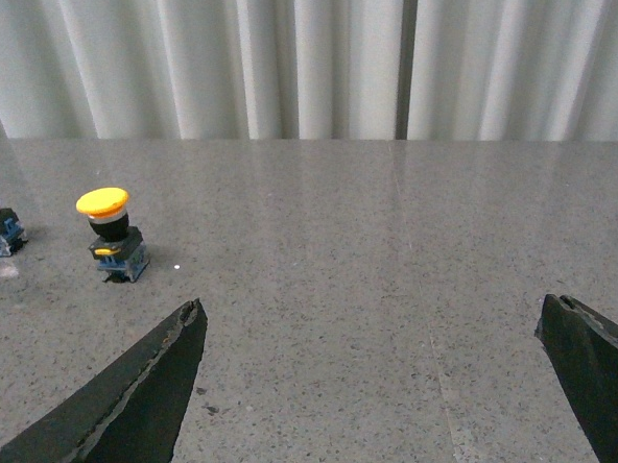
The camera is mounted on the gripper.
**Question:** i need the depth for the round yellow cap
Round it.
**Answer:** 33 centimetres.

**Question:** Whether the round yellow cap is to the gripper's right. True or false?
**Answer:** False.

